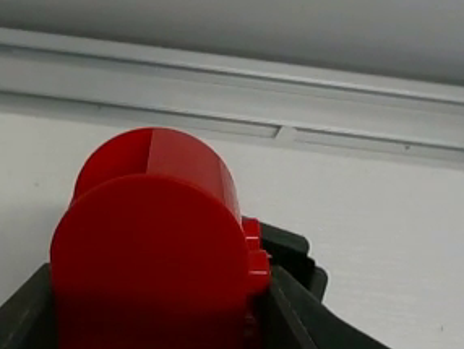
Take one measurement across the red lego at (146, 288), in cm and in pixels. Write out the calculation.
Physical size: about 4.2 cm
Edge pixels: (52, 288), (265, 288)
Apparent size = 265 - 52 = 213 px
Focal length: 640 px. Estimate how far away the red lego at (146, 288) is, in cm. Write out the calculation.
Depth = focal length * physical size / apparent size = 640 * 4.2 / 213 = 12.6 cm
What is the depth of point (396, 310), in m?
0.330
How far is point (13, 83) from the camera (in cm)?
36.3
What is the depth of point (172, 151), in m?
0.135
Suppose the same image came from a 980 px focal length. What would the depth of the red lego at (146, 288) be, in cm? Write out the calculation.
Depth = focal length * physical size / apparent size = 980 * 4.2 / 213 = 19.3 cm
